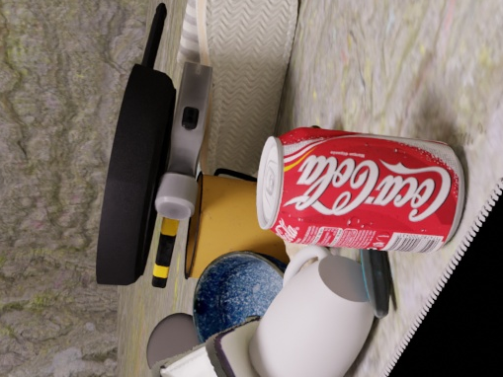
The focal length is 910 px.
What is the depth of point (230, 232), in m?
0.801
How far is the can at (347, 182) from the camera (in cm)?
50.6
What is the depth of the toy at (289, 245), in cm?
72.1
